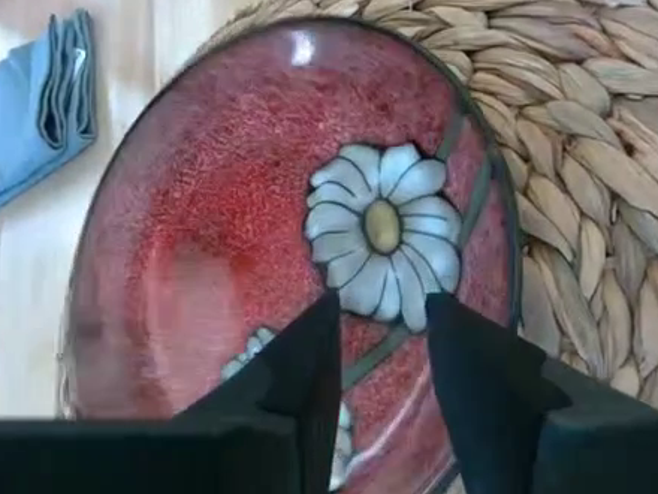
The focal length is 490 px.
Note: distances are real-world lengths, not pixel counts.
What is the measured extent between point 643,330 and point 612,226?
0.105 ft

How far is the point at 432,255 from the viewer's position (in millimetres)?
159

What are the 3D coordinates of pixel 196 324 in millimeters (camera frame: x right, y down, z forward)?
(-58, 34, 214)

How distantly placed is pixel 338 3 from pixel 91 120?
0.192 metres

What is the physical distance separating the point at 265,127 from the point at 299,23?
0.146 feet

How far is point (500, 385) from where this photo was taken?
0.223ft

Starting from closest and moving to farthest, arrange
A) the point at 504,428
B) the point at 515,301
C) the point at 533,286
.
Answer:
the point at 504,428, the point at 515,301, the point at 533,286

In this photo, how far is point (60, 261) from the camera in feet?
1.006

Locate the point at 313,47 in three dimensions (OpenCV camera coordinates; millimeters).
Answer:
(-6, -80, 193)

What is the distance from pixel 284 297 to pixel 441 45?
0.115 metres

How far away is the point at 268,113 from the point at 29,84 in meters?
0.250

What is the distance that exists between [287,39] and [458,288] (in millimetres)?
124

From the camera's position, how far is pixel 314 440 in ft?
0.228

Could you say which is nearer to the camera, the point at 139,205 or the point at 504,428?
the point at 504,428

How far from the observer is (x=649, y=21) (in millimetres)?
159

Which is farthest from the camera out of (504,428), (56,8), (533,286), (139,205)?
(56,8)

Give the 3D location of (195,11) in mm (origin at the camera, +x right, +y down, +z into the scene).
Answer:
(-79, -139, 285)

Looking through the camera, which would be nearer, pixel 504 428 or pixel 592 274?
pixel 504 428

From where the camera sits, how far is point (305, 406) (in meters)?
0.062

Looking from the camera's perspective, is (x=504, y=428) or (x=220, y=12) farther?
(x=220, y=12)

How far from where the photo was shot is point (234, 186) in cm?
21.6

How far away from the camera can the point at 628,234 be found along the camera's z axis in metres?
0.145

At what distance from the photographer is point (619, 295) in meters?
0.143
